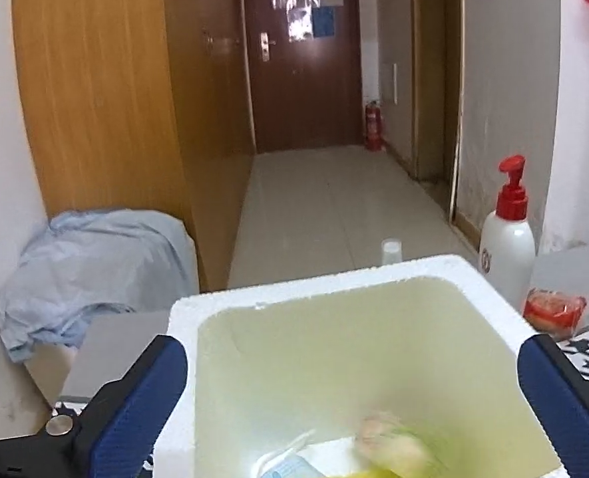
How far is the point at 212,43 from where the picture was taken? A rough figure will do.
The distance from the camera to the point at 212,43 comes out to 1.9 m.

Which is more close to camera, the point at 92,36 or the point at 305,160?
Of the point at 305,160 and the point at 92,36, the one nearer the lens is the point at 92,36.

Distance of the point at 443,349 from the lens? A rough figure will do.
The estimated depth of the point at 443,349 from the camera is 0.2 m.

